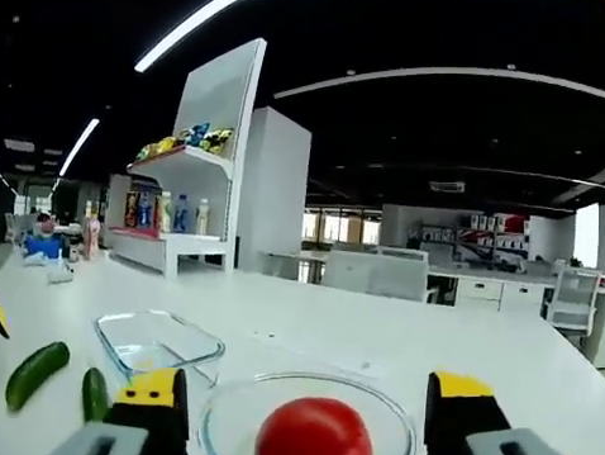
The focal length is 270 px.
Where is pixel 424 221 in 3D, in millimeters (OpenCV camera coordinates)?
(3008, -190, 6106)

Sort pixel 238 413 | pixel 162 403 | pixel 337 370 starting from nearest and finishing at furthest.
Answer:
pixel 162 403 < pixel 238 413 < pixel 337 370

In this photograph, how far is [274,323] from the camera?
581 mm

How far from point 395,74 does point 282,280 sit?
234.3cm

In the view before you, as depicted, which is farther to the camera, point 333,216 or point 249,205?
point 333,216

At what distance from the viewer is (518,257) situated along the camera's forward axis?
15.891 ft

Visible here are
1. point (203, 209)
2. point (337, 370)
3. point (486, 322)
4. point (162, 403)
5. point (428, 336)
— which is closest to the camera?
point (162, 403)

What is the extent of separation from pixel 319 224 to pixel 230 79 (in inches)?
191.99

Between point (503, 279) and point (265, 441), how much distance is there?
7.646ft

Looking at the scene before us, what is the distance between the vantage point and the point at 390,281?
104.3 cm

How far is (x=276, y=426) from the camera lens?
113 mm

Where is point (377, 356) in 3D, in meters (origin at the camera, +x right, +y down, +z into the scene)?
(0.135, 0.230, 0.424)

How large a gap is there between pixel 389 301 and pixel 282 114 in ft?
9.99

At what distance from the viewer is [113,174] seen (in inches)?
210.53

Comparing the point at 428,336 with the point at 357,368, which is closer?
the point at 357,368

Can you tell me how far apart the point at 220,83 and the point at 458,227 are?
6.14 metres

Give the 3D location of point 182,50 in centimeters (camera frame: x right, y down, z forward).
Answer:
(-129.8, -194.5, 220.9)

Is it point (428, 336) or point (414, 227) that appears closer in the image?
point (428, 336)

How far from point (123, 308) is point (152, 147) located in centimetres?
112.8

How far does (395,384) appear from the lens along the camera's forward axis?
1.063 ft

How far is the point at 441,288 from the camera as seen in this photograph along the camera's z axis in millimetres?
2131

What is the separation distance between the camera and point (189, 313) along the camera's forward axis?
57.2 centimetres

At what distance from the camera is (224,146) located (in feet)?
4.22
